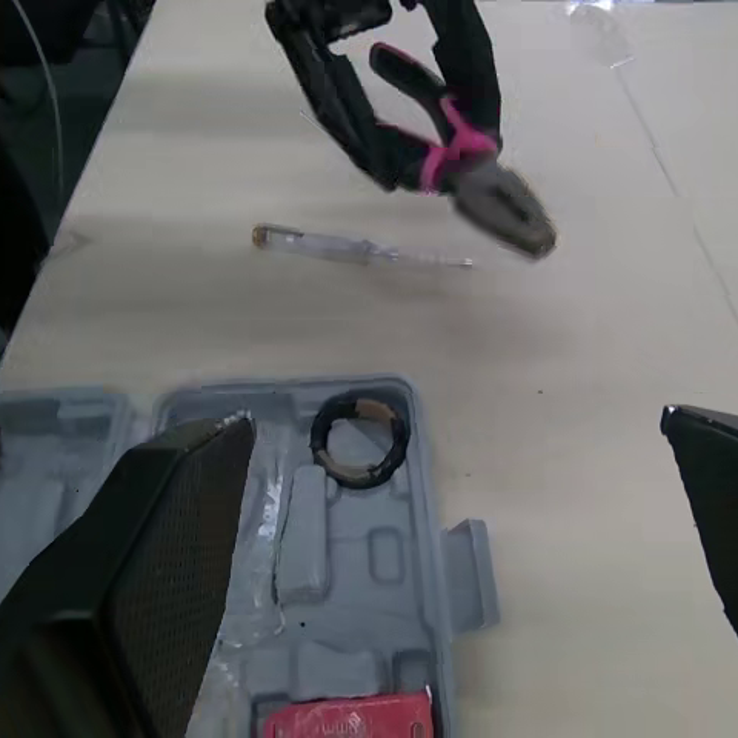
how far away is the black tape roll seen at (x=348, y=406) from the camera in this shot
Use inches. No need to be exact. 11 inches
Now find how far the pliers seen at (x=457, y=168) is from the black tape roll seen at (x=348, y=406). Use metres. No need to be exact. 0.12 metres
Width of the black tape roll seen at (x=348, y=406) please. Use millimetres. 46 millimetres
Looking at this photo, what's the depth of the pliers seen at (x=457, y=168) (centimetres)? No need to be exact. 26 centimetres
